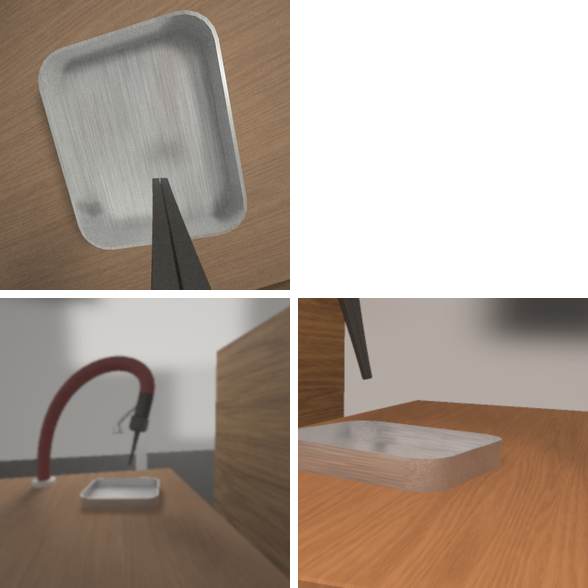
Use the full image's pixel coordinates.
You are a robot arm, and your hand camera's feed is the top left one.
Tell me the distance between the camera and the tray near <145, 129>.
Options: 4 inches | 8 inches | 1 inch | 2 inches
8 inches
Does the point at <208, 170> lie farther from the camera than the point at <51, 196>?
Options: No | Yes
No
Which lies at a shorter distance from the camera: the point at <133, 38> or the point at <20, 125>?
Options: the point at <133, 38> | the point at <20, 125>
the point at <133, 38>
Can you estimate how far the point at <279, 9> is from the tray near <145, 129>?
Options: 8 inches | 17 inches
8 inches
